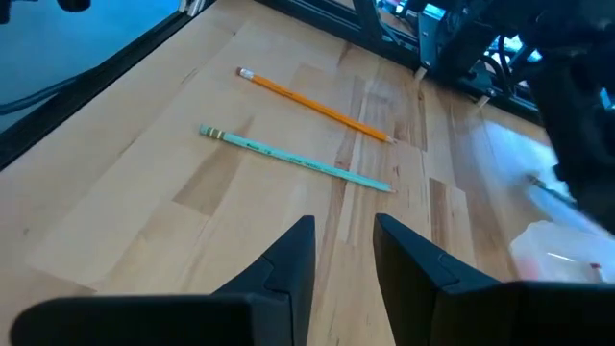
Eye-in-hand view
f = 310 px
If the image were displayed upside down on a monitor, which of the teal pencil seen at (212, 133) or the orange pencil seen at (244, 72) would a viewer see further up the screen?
the teal pencil
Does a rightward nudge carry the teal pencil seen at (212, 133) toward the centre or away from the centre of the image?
toward the centre
